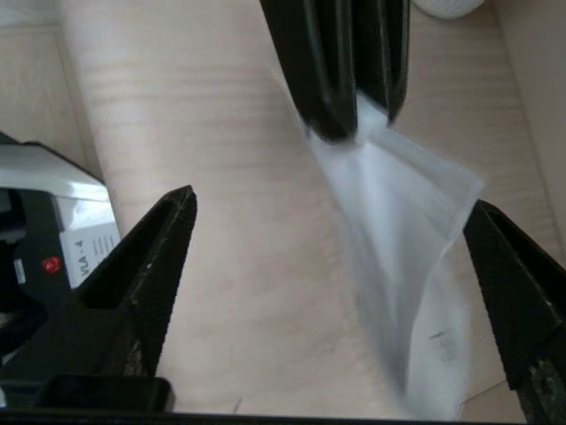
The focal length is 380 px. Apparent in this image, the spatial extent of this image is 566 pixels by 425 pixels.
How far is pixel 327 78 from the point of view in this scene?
0.265ft

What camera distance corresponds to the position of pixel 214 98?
27.4 centimetres

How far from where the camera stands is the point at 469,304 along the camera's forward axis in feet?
0.959

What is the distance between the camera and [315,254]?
27.0 centimetres

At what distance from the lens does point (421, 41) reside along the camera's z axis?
32.5 centimetres

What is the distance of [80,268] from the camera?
72.6 cm

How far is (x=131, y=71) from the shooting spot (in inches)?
10.50

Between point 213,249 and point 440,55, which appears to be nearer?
point 213,249

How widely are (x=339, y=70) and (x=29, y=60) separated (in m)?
1.209

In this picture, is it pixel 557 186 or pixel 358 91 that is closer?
pixel 358 91

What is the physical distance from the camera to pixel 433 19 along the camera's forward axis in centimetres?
33.1

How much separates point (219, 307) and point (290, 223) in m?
0.075

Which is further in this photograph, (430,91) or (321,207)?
(430,91)

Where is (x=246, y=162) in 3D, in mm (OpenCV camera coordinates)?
(-26, -36, 272)

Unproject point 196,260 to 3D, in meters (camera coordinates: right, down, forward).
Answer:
(-0.057, 0.031, 0.255)

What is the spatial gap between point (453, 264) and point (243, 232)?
0.545 feet

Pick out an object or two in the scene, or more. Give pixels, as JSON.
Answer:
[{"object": "bag", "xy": [419, 236]}]

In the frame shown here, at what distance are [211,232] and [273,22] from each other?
0.623 ft
